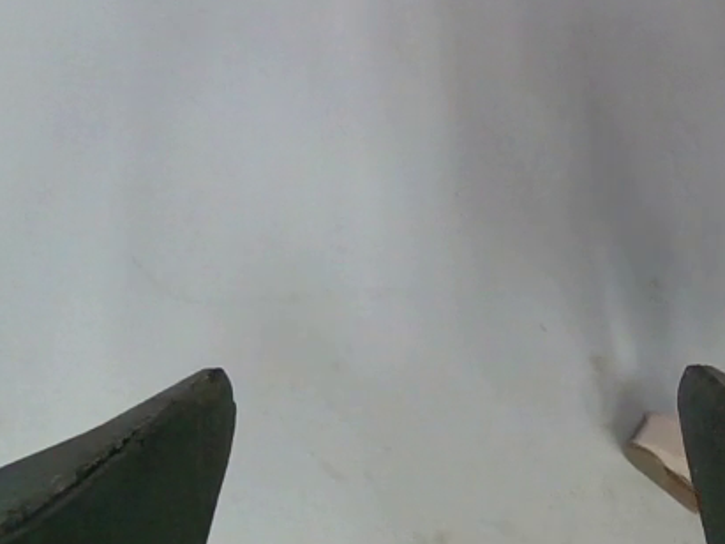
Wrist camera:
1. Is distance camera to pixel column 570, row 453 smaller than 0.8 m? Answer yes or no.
yes
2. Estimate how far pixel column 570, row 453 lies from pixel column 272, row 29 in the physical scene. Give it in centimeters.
around 33.4 cm
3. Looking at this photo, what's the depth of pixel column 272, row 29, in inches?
around 20.5 in
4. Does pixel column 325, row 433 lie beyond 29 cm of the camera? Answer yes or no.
yes
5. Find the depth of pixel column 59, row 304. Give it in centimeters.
around 43.1 cm
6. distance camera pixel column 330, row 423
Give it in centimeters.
around 41.7 cm
